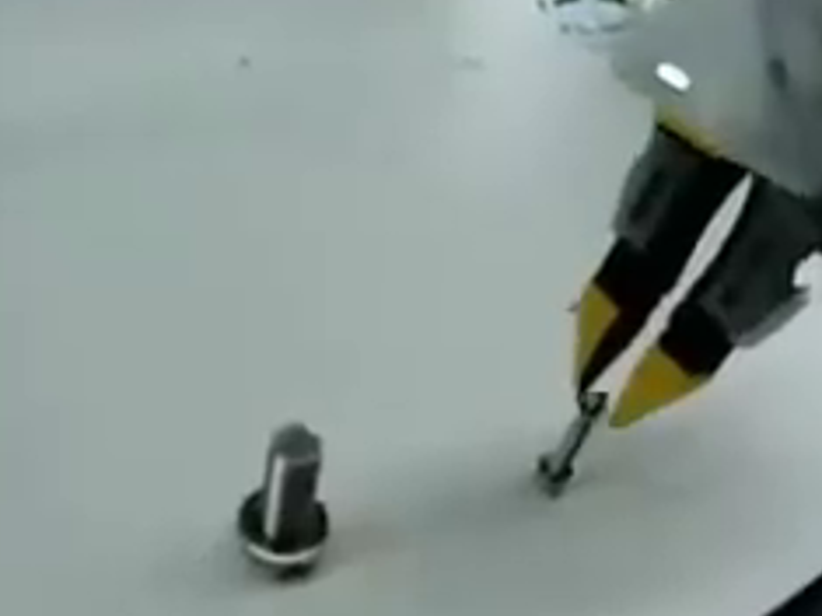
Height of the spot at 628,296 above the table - 10.3 centimeters
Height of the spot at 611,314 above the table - 9.3 centimeters
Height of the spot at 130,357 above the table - 0.0 centimeters
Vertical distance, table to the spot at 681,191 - 15.2 centimeters
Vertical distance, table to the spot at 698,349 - 10.9 centimeters
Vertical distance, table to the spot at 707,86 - 21.2 centimeters
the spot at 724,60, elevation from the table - 22.1 centimeters
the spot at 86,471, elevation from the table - 0.0 centimeters
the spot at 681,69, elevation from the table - 21.3 centimeters
